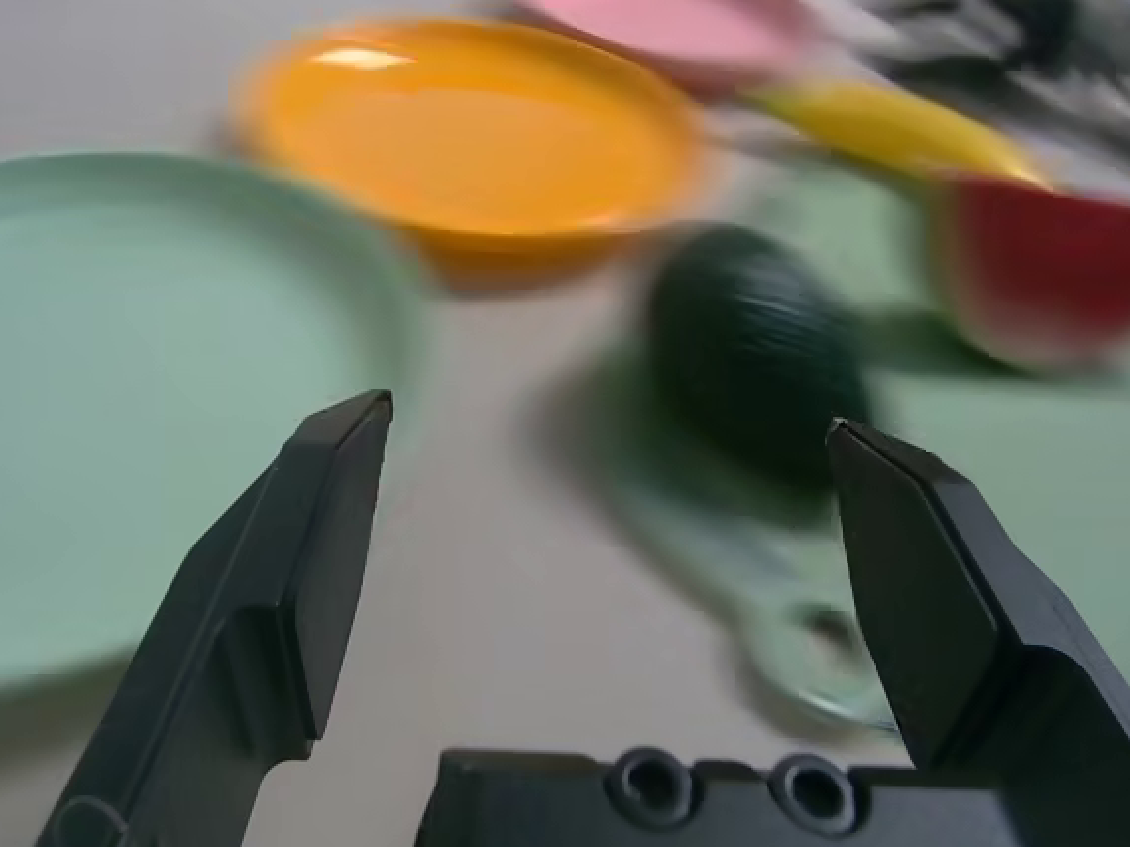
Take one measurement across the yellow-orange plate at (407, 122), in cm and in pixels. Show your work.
True span ≈ 20.7 cm
Endpoints: (249, 91), (692, 179)
Span in the image = √((692 − 249)² + (179 − 91)²) = 452 px
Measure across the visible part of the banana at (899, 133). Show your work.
True span ≈ 3.6 cm
Endpoints: (889, 166), (913, 95)
Span in the image = √((913 − 889)² + (166 − 95)²) = 75 px
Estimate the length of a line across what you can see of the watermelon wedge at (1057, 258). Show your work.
True span ≈ 6.2 cm
Endpoints: (1038, 368), (1068, 196)
Span in the image = √((1068 − 1038)² + (368 − 196)²) = 175 px
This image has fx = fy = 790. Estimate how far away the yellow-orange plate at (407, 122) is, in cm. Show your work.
Distance from the camera = focal length × true span ÷ span in the image = 790 × 20.7 ÷ 452 = 36.2 cm
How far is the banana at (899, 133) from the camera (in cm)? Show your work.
Distance from the camera = focal length × true span ÷ span in the image = 790 × 3.6 ÷ 75 = 37.9 cm
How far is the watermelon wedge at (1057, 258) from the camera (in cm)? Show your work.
Distance from the camera = focal length × true span ÷ span in the image = 790 × 6.2 ÷ 175 = 28.0 cm
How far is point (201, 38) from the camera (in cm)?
41.9
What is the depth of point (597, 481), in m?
0.233
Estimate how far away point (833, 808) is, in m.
0.060
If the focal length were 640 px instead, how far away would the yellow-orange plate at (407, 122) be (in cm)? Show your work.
Distance from the camera = focal length × true span ÷ span in the image = 640 × 20.7 ÷ 452 = 29.3 cm
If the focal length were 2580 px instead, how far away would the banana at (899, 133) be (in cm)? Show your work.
Distance from the camera = focal length × true span ÷ span in the image = 2580 × 3.6 ÷ 75 = 123.8 cm
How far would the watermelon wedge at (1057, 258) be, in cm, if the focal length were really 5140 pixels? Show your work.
Distance from the camera = focal length × true span ÷ span in the image = 5140 × 6.2 ÷ 175 = 182.1 cm
